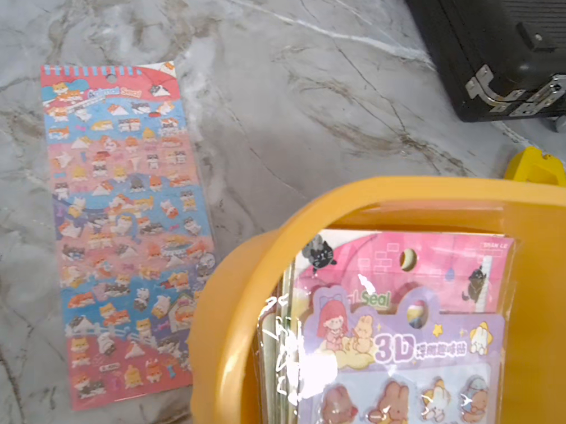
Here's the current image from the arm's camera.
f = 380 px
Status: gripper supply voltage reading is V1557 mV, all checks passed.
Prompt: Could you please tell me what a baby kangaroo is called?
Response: A joey

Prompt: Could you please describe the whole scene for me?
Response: A long, colorful sheet of small animal stickers lies on a grey surface. Beside it is a yellow-orange plastic container holding packaged sticker sheets in pink and purple. Part of a black case with metal latches is visible in the top right corner.

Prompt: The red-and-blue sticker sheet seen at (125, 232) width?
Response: Approx. 0.092 m.

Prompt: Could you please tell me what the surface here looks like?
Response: Grey, veined, marble-look surface

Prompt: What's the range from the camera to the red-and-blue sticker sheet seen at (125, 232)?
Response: Approx. 0.233 m.

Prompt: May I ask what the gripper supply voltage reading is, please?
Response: V1557 mV

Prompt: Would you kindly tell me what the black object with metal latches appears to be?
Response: It appears to be a hard black case.

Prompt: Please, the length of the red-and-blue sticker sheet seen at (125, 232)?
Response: Approx. 0.212 m.

